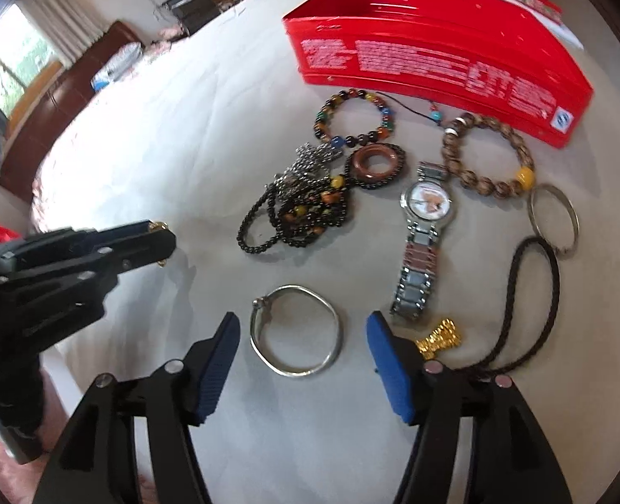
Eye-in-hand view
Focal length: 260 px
Please report the distance between the lens and pixel (102, 140).
A. 30 centimetres
B. 17 centimetres
Answer:
A
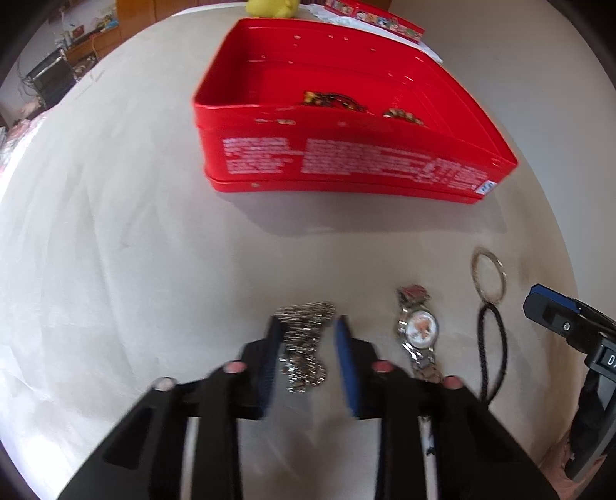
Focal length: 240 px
Please report the distance between the lens and pixel (163, 278).
A. 17 centimetres
B. 24 centimetres
C. 12 centimetres
Answer:
C
